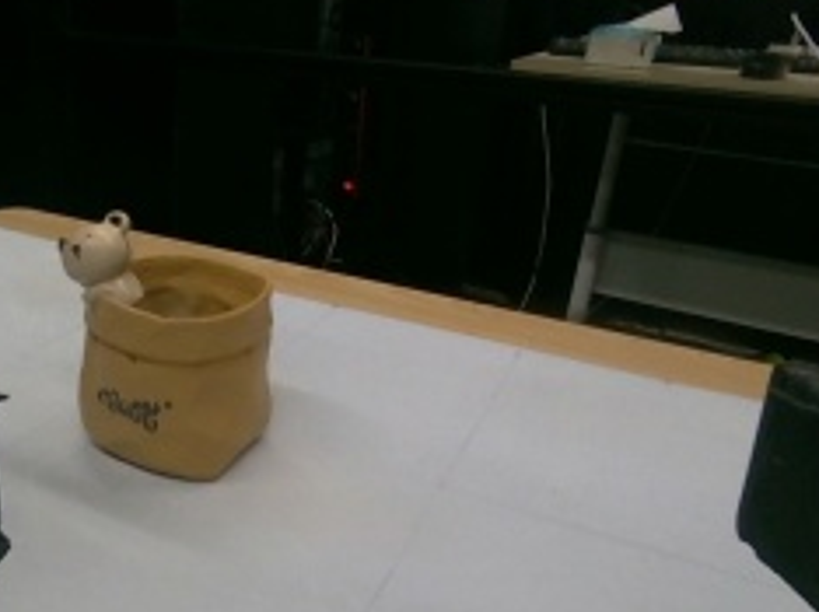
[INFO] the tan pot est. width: 78 millimeters
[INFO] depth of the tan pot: 299 millimeters
